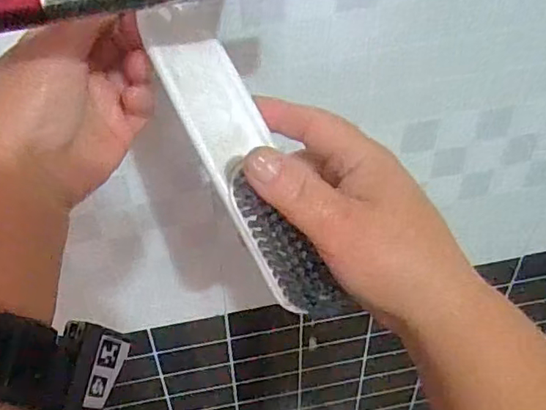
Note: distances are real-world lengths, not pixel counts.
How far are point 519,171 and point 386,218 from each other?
0.31m

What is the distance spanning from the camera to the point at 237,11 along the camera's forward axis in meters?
0.36

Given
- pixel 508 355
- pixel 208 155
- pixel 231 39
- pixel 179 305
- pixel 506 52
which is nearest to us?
pixel 508 355

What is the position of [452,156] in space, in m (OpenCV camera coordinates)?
(0.144, -0.038, 0.478)

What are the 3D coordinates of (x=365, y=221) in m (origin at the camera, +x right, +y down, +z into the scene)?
(0.039, 0.007, 0.248)

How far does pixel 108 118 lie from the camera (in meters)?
0.30

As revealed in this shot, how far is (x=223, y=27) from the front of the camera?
14.12 inches

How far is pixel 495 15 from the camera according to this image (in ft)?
1.34

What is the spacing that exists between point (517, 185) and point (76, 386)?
419 mm

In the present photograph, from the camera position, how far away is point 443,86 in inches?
17.11

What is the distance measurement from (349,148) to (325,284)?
6.5 cm

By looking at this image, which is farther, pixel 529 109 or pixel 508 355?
pixel 529 109

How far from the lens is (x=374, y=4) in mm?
378

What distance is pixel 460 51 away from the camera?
1.378ft

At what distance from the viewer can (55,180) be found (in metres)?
0.26

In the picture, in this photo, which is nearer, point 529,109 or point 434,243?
point 434,243

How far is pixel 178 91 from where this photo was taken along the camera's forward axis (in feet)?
0.89

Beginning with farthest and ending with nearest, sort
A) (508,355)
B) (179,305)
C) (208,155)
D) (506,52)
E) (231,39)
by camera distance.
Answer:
1. (179,305)
2. (506,52)
3. (231,39)
4. (208,155)
5. (508,355)

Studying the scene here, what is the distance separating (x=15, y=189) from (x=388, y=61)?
0.27m

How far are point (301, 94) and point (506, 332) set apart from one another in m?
0.22

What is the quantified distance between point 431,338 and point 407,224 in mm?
50

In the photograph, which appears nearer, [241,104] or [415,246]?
[415,246]

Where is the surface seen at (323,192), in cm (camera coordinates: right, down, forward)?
(2.1, -0.5, 25.1)
